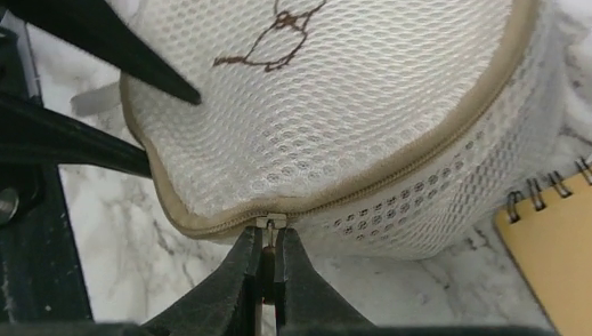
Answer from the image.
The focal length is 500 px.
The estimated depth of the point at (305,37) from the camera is 7 inches.
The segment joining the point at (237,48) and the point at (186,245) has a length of 7 inches.
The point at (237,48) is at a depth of 7 inches.
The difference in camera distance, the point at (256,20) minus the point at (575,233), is -1 inch.
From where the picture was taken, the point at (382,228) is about 6 inches away.
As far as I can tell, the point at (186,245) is 12 inches from the camera.
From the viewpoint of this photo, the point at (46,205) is 15 inches away.
